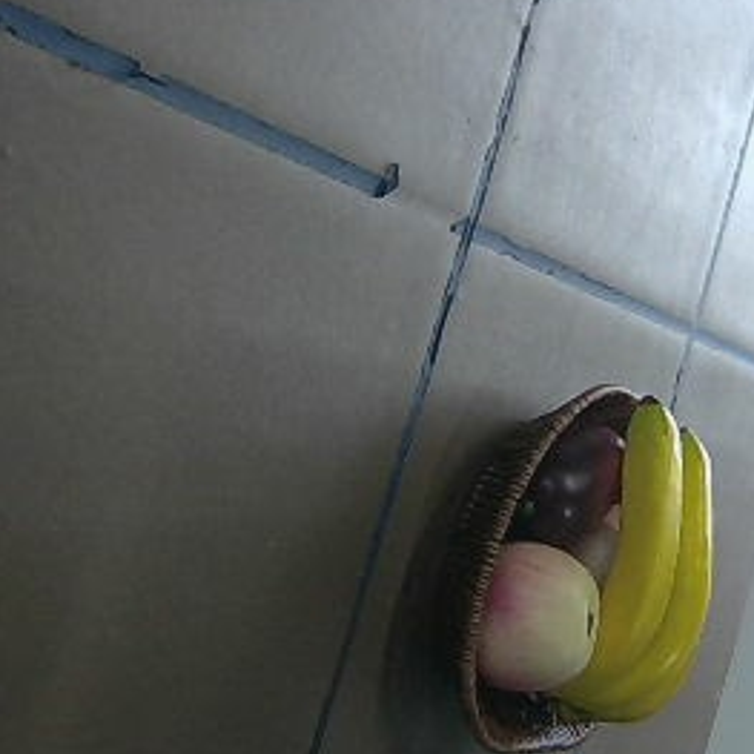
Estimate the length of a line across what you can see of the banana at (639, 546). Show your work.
True size ≈ 16.6 cm
Opposite edges: (600, 693), (673, 422)
Size in pixels = sqrt((673 - 600)^2 + (693 - 422)^2) = 281 px
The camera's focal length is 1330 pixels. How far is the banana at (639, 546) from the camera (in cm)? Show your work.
Depth = focal length * true size / size in pixels = 1330 * 16.6 / 281 = 78.6 cm
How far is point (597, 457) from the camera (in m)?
0.784
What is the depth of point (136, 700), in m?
0.545
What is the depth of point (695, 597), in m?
0.812
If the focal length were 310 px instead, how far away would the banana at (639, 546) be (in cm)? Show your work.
Depth = focal length * true size / size in pixels = 310 * 16.6 / 281 = 18.3 cm
